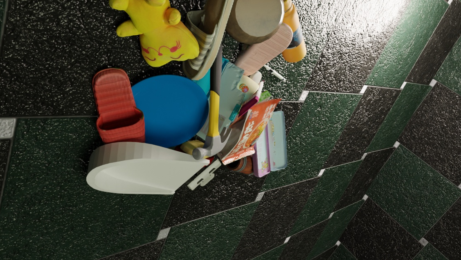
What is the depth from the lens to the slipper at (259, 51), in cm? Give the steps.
Opposite edges: (238, 67), (290, 28)
Actual size across the line of sight ≈ 17.9 cm
Apparent size = sqrt((290 - 238)^2 + (67 - 28)^2) = 65 px
Focal length ≈ 380 px
Distance = focal length * actual size / apparent size = 380 * 17.9 / 65 = 104.6 cm
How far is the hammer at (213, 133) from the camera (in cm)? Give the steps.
Opposite edges: (220, 45), (196, 159)
Actual size across the line of sight ≈ 28.6 cm
Apparent size = sqrt((220 - 196)^2 + (159 - 45)^2) = 116 px
Distance = focal length * actual size / apparent size = 380 * 28.6 / 116 = 93.7 cm
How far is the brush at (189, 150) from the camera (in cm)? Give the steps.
Opposite edges: (176, 146), (211, 162)
Actual size across the line of sight ≈ 10.8 cm
Apparent size = sqrt((211 - 176)^2 + (162 - 146)^2) = 38 px
Distance = focal length * actual size / apparent size = 380 * 10.8 / 38 = 108.0 cm
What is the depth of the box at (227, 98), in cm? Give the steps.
Opposite edges: (223, 58), (227, 127)
Actual size across the line of sight ≈ 18.4 cm
Apparent size = sqrt((227 - 223)^2 + (127 - 58)^2) = 69 px
Distance = focal length * actual size / apparent size = 380 * 18.4 / 69 = 101.3 cm
